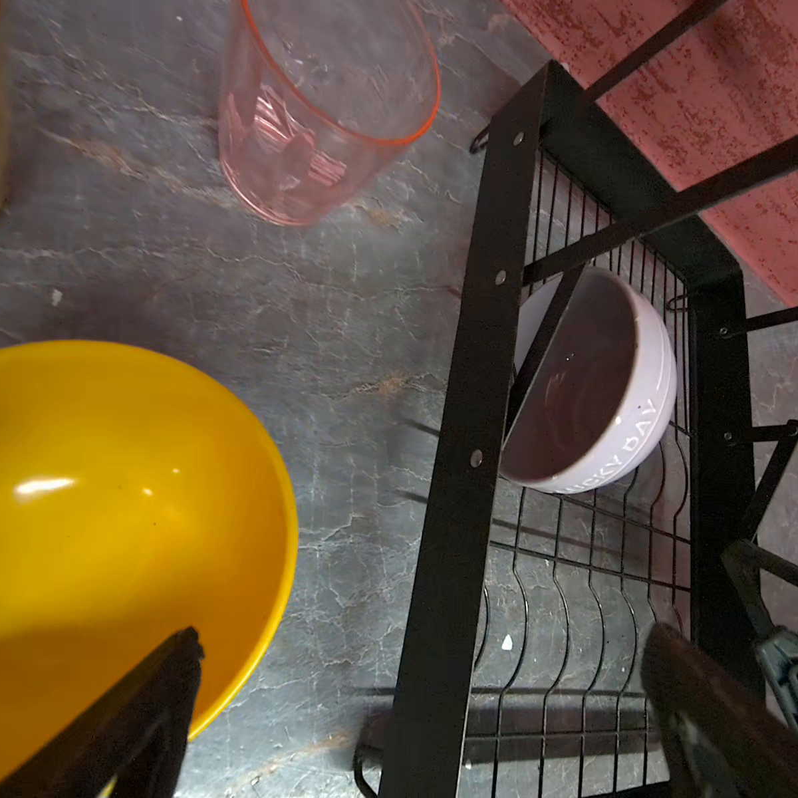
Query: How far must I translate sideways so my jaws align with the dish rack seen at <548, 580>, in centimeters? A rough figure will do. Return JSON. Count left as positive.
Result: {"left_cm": -9}
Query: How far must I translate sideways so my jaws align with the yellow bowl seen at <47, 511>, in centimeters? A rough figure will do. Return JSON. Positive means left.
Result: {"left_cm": 13}
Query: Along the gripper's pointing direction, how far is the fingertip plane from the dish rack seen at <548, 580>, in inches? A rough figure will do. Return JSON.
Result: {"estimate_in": 6}
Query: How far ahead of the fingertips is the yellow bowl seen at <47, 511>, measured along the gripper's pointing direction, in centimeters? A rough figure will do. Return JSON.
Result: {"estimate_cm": 6}
